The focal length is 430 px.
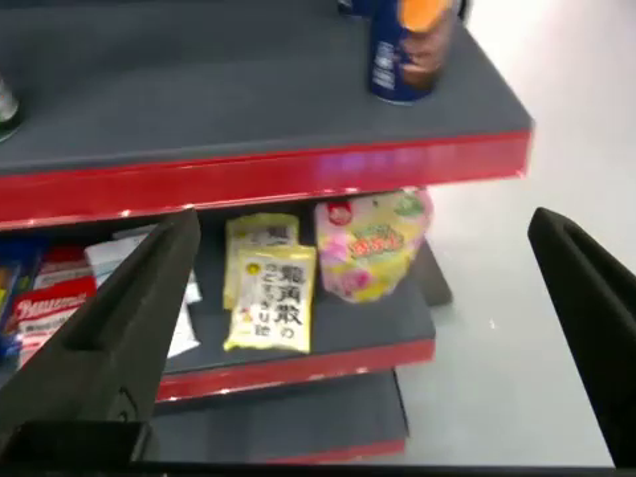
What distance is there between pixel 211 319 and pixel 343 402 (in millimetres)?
477

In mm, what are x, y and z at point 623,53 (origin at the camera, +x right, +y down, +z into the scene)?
(1627, -985, 2237)

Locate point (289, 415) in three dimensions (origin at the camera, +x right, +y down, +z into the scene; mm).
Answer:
(-67, 425, 1037)

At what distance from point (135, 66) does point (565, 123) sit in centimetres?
197.7

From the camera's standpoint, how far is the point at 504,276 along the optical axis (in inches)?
56.29

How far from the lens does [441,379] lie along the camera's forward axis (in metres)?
1.221

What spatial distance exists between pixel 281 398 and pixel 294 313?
1.350 ft

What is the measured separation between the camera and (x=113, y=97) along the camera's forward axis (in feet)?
1.291

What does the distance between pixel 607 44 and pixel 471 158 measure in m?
2.573

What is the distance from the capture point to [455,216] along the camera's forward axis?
1.576 metres

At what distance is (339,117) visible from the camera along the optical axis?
370 mm

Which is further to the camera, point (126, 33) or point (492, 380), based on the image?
point (492, 380)

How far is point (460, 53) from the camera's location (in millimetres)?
445

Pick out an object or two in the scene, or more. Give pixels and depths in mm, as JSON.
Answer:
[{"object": "blue can", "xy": [410, 48], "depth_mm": 344}]

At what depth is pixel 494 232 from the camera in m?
1.524

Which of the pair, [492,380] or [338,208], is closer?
[338,208]

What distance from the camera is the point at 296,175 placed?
0.354 metres
